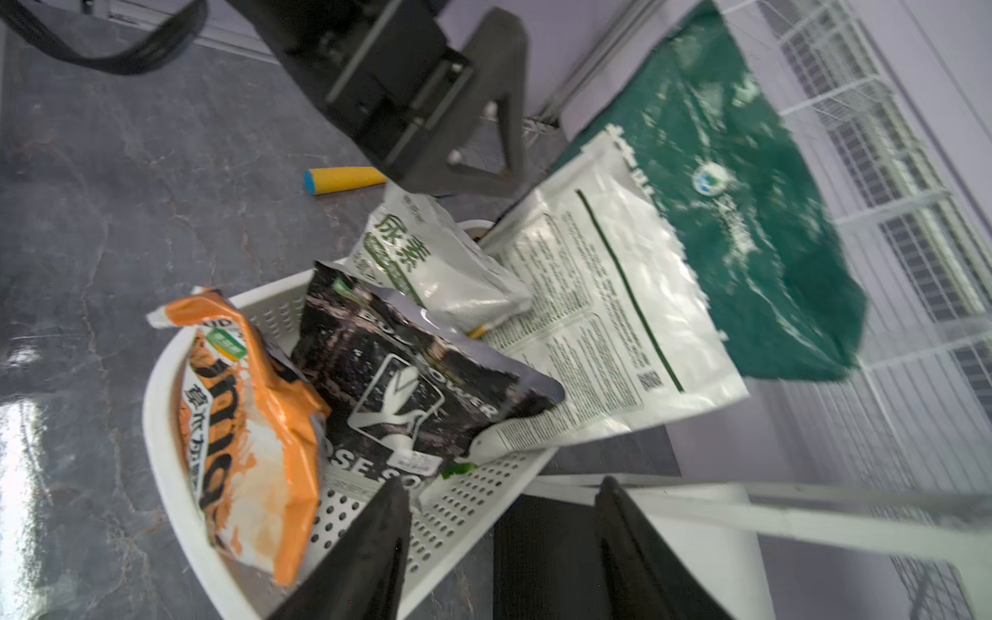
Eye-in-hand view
Query: Along the approach axis only, how far from the fingertips to the black bag near (418, 386)? Round it.
Result: 14 cm
Query: How far the fingers are from the orange fertilizer bag near (246, 429)? Round it.
Result: 16 cm
Query: Robot, how far forward along the approach axis is the white perforated basket near (456, 516) from your fingertips? Round it.
Result: 13 cm
Query: State whether the black bag near (418, 386) appears left or right of the gripper.
Result: left
Query: What left/right and up/down correction puts the white perforated basket near (456, 516) dead ahead of the jaws? Round it.
Result: 4 cm left and 21 cm down
